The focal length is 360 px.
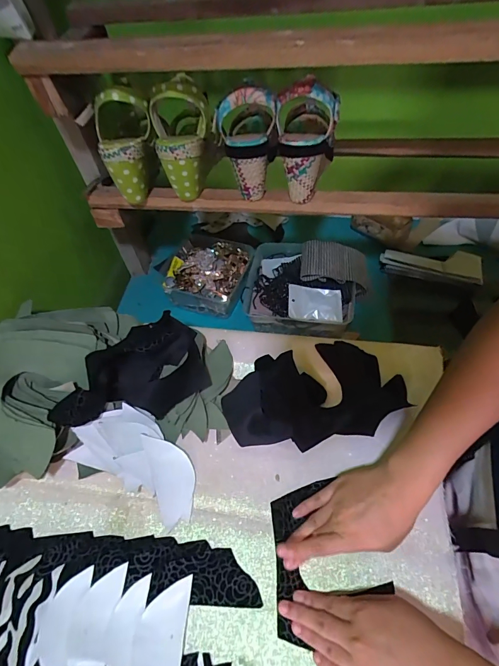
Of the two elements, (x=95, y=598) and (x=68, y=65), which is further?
(x=68, y=65)

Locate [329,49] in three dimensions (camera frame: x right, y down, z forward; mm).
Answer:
(83, -292, 374)

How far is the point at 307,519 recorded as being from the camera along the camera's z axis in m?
0.39

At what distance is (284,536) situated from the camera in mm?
400

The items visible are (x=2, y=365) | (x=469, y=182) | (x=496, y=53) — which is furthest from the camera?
(x=469, y=182)

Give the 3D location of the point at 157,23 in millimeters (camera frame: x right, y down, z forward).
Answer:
(-126, -423, 496)

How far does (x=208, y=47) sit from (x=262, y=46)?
5.9cm

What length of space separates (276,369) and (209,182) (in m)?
0.47

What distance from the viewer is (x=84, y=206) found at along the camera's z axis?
26.32 inches

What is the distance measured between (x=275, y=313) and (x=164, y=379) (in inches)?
10.42

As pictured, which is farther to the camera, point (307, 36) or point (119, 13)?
point (119, 13)

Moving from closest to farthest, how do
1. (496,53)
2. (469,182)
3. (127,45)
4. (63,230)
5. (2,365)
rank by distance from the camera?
(496,53)
(127,45)
(2,365)
(63,230)
(469,182)

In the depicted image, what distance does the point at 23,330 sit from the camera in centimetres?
47.2

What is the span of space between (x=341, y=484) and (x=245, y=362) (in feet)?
0.69

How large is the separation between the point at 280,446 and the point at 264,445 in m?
0.02

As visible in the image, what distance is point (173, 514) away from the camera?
416 mm

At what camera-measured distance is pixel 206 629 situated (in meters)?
0.36

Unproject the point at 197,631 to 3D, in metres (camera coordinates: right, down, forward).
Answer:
(-0.051, 0.293, 0.357)

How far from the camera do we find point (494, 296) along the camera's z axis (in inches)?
28.48

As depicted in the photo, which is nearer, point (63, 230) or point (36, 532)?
point (36, 532)

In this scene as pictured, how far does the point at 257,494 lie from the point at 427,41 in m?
0.51

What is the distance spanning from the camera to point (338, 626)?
1.072 feet

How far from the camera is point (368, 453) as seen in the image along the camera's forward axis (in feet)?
1.44
